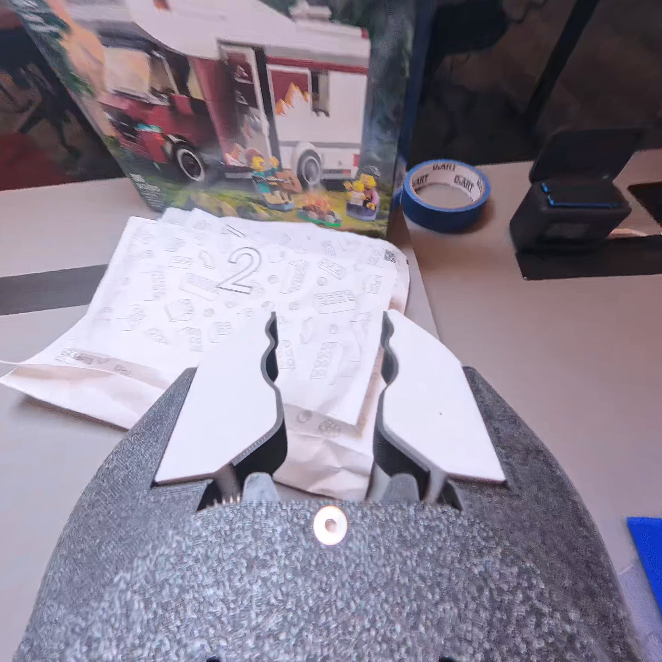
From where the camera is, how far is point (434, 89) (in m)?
1.61

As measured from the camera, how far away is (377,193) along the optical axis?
208 mm

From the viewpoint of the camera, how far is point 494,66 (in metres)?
1.77

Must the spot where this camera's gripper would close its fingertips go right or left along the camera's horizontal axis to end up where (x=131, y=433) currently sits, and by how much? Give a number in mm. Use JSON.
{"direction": "left", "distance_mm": 50}

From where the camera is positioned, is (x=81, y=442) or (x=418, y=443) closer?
(x=418, y=443)

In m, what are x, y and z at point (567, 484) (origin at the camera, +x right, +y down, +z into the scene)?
(0.050, 0.033, 0.059)

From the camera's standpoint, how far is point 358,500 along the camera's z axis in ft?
0.54

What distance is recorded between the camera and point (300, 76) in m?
0.16

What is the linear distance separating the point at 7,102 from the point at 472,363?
3546 millimetres

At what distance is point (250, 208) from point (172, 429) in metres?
0.23

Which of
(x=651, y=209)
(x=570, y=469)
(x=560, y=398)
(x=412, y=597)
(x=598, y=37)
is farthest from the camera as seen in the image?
(x=598, y=37)

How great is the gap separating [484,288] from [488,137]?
1675 mm

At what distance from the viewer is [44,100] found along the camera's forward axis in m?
1.79

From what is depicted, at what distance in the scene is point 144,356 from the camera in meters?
0.21

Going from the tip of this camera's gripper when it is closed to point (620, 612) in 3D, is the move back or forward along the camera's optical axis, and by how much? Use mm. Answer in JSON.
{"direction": "back", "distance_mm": 101}

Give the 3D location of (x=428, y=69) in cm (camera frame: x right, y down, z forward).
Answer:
(49.9, -133.5, 141.9)

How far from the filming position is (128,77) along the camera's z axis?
0.19 m

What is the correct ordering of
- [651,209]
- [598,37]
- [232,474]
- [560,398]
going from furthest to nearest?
[598,37], [651,209], [560,398], [232,474]

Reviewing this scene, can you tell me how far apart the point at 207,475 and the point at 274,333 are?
0.220ft

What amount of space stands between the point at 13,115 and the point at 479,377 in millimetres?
3360

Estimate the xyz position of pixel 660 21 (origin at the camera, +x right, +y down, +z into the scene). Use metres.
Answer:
(2.296, -2.161, 1.938)

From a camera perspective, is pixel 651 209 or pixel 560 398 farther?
pixel 651 209

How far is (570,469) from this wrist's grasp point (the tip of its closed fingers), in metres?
0.20

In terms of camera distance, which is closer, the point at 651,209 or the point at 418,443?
the point at 418,443

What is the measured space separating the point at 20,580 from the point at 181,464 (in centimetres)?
21.0

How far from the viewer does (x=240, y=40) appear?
157 mm

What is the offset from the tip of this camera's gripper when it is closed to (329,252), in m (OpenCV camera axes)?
(-0.001, -0.061, 0.101)
